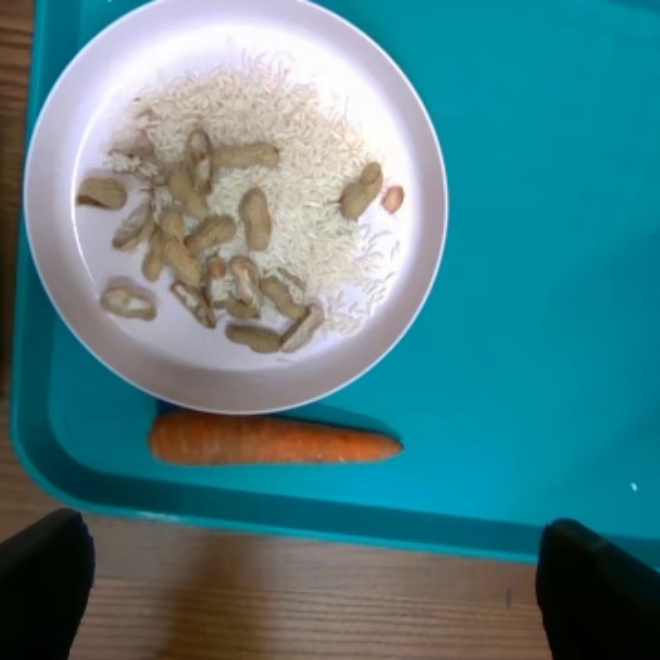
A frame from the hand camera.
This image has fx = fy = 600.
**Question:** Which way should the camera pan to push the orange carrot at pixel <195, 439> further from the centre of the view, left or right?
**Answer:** right

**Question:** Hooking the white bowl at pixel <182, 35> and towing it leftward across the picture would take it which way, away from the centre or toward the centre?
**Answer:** away from the centre

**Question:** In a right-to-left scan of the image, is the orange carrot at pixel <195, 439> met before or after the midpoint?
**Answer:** after

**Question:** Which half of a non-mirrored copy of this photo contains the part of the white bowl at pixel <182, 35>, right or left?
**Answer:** left

